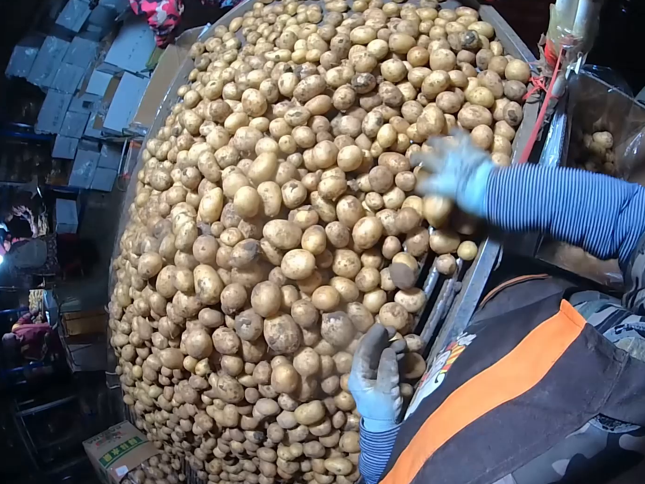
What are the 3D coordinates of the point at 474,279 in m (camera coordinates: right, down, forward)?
(0.225, 0.054, 0.383)

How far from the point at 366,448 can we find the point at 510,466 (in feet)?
0.82

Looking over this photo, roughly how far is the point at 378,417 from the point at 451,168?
0.33 meters

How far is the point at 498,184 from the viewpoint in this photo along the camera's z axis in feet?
1.01

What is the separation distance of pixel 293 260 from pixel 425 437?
0.925ft

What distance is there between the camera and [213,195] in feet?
1.50

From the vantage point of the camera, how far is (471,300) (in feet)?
1.26

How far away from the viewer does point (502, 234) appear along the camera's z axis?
369 millimetres

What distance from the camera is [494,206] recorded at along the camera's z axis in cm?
30.9

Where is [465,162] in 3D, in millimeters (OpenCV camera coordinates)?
(178, -103, 321)

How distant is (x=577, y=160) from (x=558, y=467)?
0.67m

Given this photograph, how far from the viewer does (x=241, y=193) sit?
16.45 inches

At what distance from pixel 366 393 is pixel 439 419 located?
149 mm

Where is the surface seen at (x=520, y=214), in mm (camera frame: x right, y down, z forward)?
(250, -39, 302)

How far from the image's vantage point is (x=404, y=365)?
0.42m

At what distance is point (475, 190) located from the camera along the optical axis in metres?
0.32

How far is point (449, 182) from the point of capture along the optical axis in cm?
33.4

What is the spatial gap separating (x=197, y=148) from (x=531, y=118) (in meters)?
0.59
